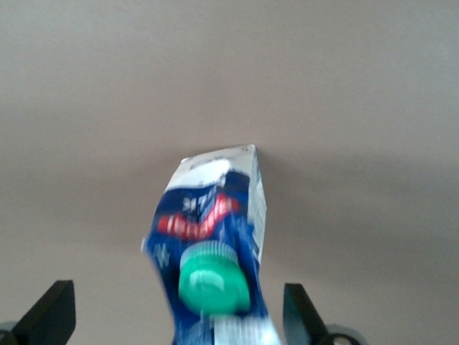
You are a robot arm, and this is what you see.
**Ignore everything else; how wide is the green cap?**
3.1 cm

